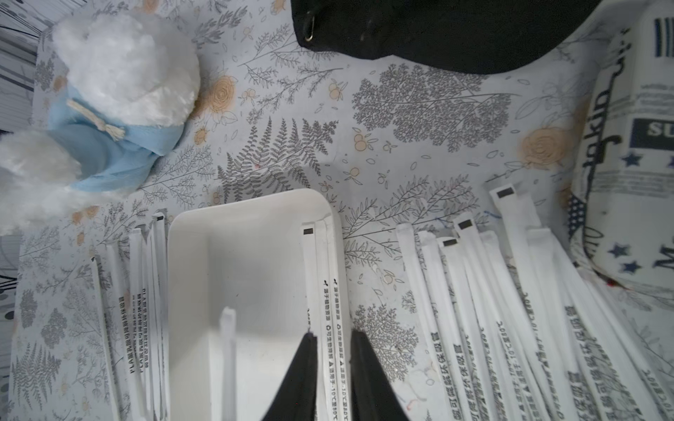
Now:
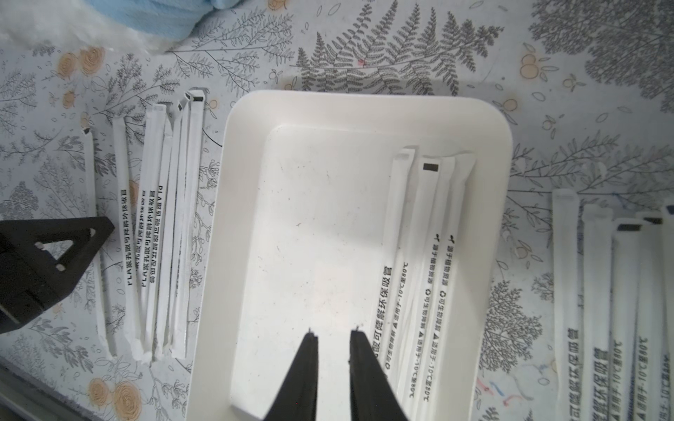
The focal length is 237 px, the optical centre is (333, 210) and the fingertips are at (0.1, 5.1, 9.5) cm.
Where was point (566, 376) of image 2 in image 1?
[440, 373]
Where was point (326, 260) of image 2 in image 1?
[259, 319]
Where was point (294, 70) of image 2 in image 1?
[217, 181]
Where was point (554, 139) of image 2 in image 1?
[388, 188]
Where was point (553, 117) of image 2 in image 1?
[383, 173]
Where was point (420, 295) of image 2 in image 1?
[323, 331]
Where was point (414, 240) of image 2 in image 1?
[311, 289]
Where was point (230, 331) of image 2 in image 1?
[201, 394]
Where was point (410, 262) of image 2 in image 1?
[310, 307]
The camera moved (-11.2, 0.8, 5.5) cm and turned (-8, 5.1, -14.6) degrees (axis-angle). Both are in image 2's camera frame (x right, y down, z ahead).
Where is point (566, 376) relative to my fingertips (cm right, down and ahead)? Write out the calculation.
Same point in image 1: (440, 373)
Lens distortion: small
Corrected for the turn = (440, 373) rotated by (8, -5.1, 14.6) degrees = (373, 341)
Disparity in x = 373 - 566 = -193 px
Pixels from centre = 373 - 333 = 40 px
Depth = (focal length * move right - pixels from centre * move ahead) / disparity = (237 * (-11.2) - 40 * 5.5) / (-193) = (-2654.4 - 220) / (-193) = -2874.4 / (-193) = 14.9 cm
Right of the camera ≈ 14.7 cm
Down from the camera ≈ 9.8 cm
From the fingertips = (right, down, depth) - fingertips = (14.7, 9.8, 14.9) - (0.1, 5.1, 9.5) = (14.6, 4.7, 5.4) cm
Between the fingers? no
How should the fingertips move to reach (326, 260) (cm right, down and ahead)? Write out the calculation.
Same point in image 1: (259, 319)
Lens distortion: small
Corrected for the turn = (259, 319) rotated by (8, -5.1, 14.6) degrees = (218, 260)
Disparity in x = 218 - 326 = -108 px
Pixels from centre = 218 - 333 = -115 px
Depth = (focal length * move right - pixels from centre * move ahead) / disparity = (237 * (-11.2) - (-115) * 5.5) / (-108) = (-2654.4 - (-632.5)) / (-108) = -2021.9 / (-108) = 18.7 cm
Right of the camera ≈ -0.6 cm
Down from the camera ≈ 3.7 cm
From the fingertips = (right, down, depth) - fingertips = (-0.6, 3.7, 18.7) - (0.1, 5.1, 9.5) = (-0.7, -1.4, 9.2) cm
Between the fingers? no
